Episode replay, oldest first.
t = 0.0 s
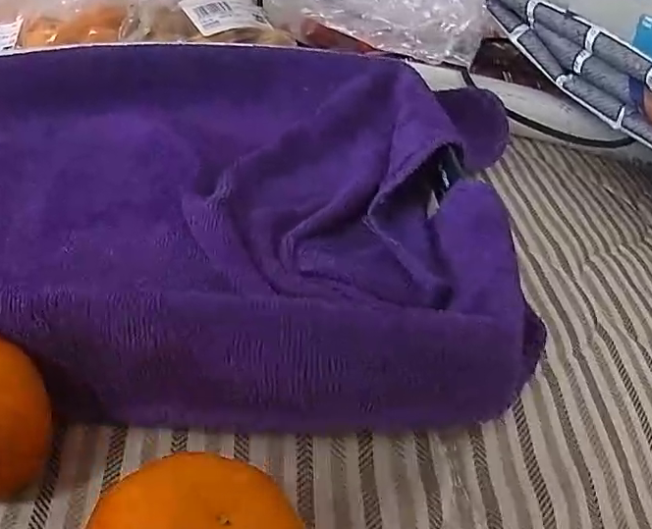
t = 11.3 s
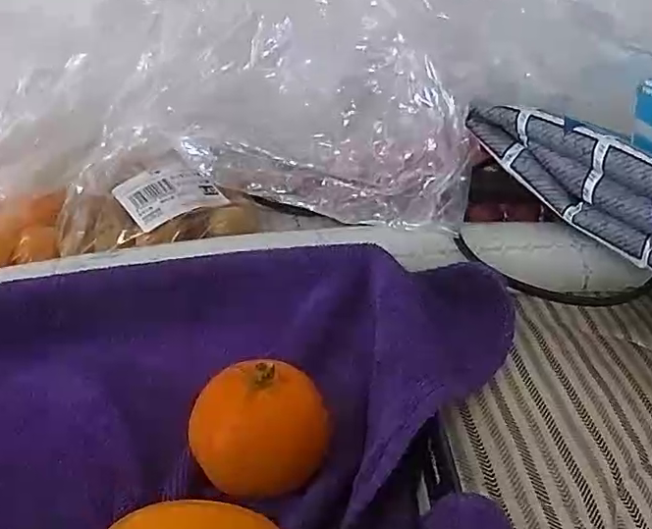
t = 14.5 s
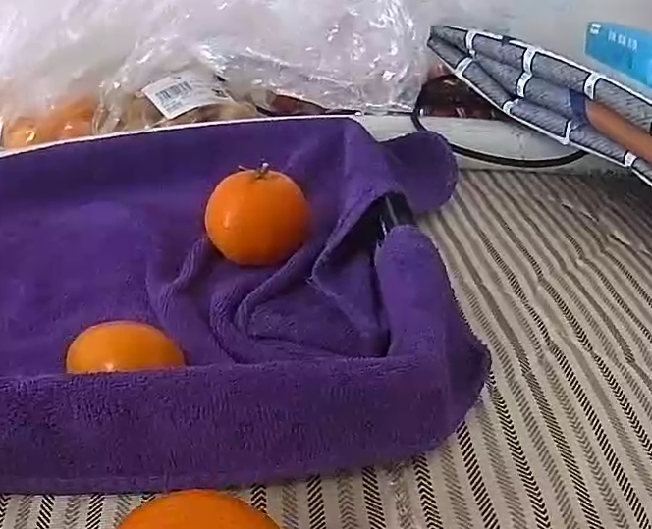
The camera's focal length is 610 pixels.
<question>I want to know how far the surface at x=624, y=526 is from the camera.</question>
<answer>14.7 centimeters</answer>
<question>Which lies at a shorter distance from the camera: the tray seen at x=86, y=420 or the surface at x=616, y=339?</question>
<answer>the tray seen at x=86, y=420</answer>
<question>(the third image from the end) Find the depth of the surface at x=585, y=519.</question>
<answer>14.0 centimeters</answer>
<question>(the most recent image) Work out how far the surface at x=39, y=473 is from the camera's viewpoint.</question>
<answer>15.0 centimeters</answer>
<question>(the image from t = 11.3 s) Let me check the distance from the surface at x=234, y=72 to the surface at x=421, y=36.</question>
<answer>11.7 centimeters</answer>
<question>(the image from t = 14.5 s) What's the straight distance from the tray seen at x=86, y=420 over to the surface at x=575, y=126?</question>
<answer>29.2 centimeters</answer>
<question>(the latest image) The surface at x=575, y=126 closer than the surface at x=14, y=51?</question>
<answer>yes</answer>
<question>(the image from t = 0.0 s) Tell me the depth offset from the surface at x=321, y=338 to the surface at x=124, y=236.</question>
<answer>6.8 centimeters</answer>
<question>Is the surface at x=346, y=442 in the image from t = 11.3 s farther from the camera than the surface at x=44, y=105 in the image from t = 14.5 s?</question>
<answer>no</answer>
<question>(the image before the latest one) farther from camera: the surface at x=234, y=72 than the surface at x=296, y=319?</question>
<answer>yes</answer>
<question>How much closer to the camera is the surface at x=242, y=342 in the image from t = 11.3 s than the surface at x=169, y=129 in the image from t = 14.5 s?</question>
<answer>9.1 centimeters</answer>
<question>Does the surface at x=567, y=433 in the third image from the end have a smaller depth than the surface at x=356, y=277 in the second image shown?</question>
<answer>yes</answer>
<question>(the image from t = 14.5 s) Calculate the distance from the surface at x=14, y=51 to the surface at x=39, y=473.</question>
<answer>38.7 centimeters</answer>
